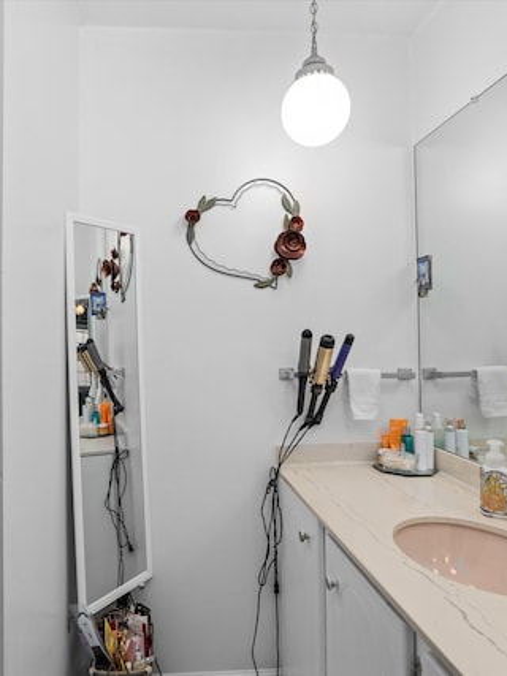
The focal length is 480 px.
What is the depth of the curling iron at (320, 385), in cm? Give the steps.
Opposite edges: (329, 334), (309, 425)
Actual span across the view ≈ 35.8 cm
Apparent span = √((329 − 309)² + (425 − 334)²) = 93 px
Distance from the camera = focal length × actual span ÷ apparent span = 480 × 35.8 ÷ 93 = 184.8 cm
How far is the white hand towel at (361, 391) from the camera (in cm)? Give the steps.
Opposite edges: (364, 368), (364, 421)
Actual span across the view ≈ 20.9 cm
Apparent span = 421 − 368 = 53 px
Distance from the camera = focal length × actual span ÷ apparent span = 480 × 20.9 ÷ 53 = 189.3 cm
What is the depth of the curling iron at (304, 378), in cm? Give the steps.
Opposite edges: (308, 329), (299, 416)
Actual span across the view ≈ 34.4 cm
Apparent span = √((308 − 299)² + (416 − 329)²) = 87 px
Distance from the camera = focal length × actual span ÷ apparent span = 480 × 34.4 ÷ 87 = 189.8 cm
